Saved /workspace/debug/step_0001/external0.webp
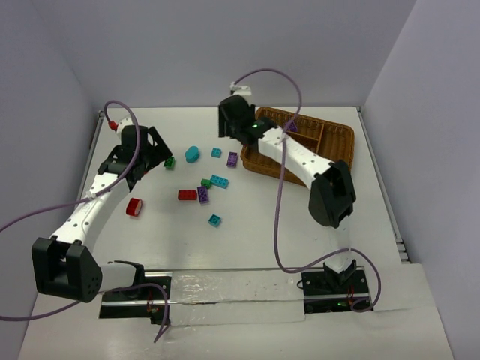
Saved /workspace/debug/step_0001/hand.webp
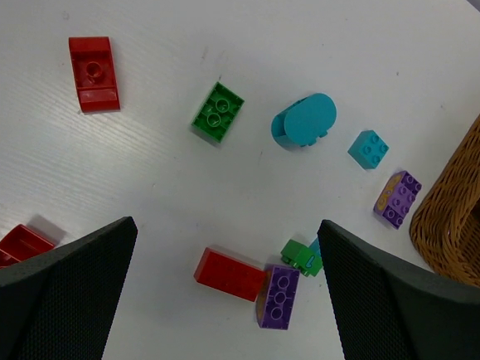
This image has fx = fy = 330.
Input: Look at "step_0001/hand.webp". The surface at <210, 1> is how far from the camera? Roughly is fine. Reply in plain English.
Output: Close to 314 mm.
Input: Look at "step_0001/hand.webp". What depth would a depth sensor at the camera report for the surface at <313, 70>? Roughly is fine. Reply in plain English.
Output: 351 mm, roughly.
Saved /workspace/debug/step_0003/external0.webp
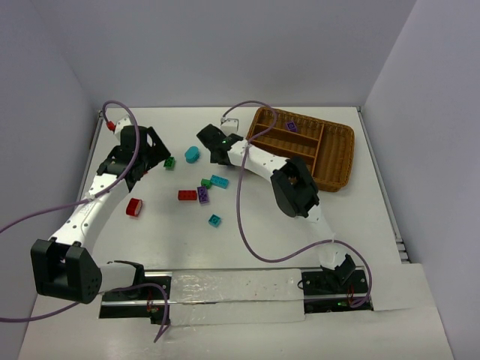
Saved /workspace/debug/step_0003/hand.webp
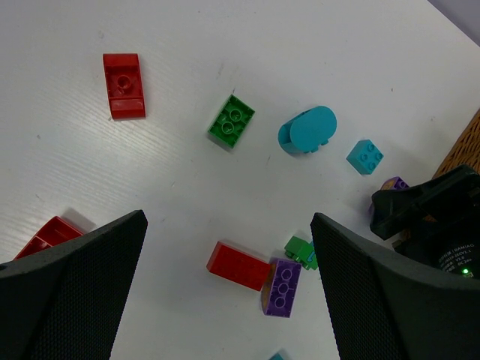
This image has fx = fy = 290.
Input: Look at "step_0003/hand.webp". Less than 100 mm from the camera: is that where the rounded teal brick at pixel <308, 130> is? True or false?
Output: false
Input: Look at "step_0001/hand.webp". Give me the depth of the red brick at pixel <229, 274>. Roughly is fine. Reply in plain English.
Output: Somewhere near 308 mm.
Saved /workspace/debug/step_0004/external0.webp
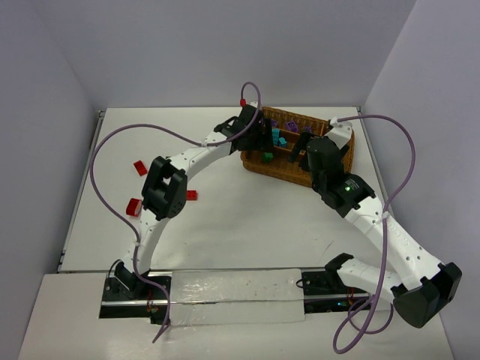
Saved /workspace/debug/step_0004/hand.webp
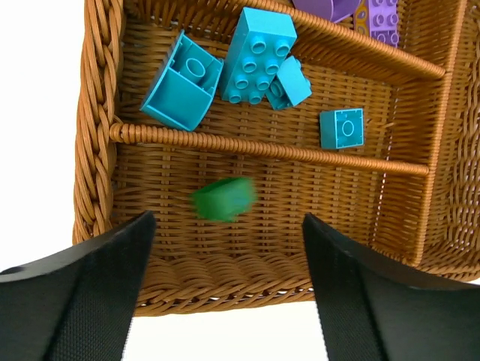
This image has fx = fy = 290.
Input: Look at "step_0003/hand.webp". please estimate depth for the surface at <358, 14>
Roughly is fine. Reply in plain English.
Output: Approximately 370 mm.
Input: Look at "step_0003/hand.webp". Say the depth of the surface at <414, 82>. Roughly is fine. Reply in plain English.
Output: Depth: 400 mm.
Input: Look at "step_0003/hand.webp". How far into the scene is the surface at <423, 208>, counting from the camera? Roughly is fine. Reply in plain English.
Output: 252 mm.
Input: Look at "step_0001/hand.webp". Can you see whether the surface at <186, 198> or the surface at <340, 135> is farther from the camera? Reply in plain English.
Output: The surface at <340, 135>, by depth.
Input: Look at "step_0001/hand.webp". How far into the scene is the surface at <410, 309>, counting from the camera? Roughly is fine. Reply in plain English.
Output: It's about 70 mm away.
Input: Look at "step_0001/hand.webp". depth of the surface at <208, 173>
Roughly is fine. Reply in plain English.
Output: The depth is 317 mm.
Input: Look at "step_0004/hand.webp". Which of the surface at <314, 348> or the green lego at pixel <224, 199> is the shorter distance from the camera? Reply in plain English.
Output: The green lego at pixel <224, 199> is the nearer one.
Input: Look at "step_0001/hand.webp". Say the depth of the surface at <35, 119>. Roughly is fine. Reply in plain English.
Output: That's 269 mm.
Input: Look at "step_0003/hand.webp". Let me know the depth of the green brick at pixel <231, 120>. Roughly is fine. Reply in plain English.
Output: That's 306 mm.
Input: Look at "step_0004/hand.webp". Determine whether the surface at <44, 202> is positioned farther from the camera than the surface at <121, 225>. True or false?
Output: true
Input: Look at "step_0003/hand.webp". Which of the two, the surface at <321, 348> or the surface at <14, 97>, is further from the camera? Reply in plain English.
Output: I think the surface at <321, 348>.
